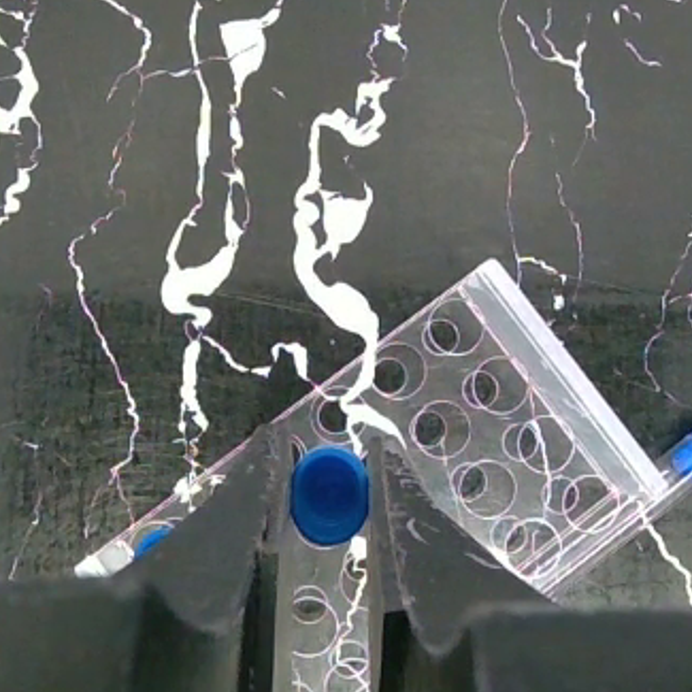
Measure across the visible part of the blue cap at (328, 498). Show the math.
Actual size: about 1.5 cm
Edge pixels: (328, 446), (328, 546)
Size in pixels = 546 - 446 = 100 px
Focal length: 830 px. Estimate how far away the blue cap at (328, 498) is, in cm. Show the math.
Depth = focal length * actual size / size in pixels = 830 * 1.5 / 100 = 12.4 cm
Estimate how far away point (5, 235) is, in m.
0.247
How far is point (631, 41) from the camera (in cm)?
25.9
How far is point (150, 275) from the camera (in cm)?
24.7
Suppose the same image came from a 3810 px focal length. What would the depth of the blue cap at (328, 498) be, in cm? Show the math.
Depth = focal length * actual size / size in pixels = 3810 * 1.5 / 100 = 57.1 cm
